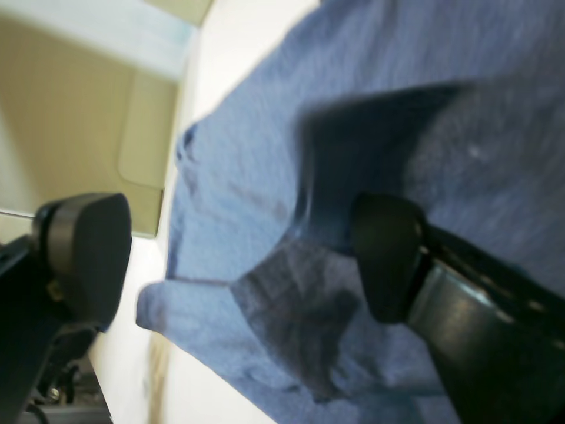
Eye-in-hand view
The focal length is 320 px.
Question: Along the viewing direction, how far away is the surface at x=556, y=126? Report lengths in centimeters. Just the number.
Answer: 13.1

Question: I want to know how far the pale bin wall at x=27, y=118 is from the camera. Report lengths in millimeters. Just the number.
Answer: 462

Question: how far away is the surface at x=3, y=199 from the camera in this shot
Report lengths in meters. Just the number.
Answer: 0.445

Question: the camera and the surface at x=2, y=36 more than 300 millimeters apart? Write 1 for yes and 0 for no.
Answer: 1

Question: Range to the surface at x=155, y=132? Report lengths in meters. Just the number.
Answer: 0.555

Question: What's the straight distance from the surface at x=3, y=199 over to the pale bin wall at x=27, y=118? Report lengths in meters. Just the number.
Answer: 0.129

